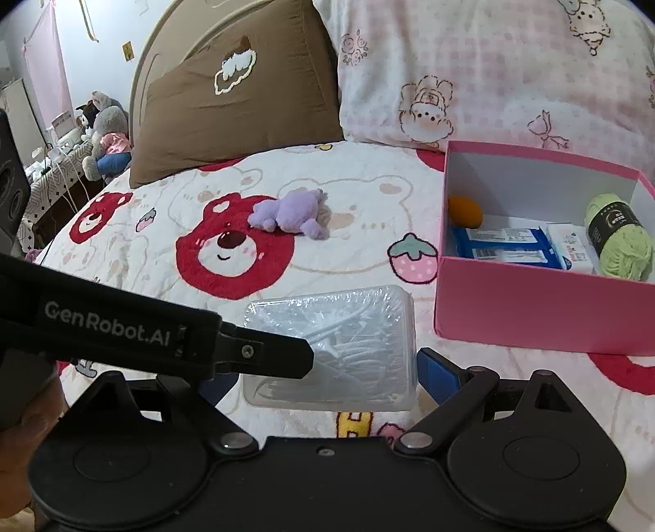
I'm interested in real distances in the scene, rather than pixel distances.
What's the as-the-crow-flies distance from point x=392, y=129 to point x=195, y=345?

53.5 centimetres

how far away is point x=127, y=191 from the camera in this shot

72.3 centimetres

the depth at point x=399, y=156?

49.4 centimetres

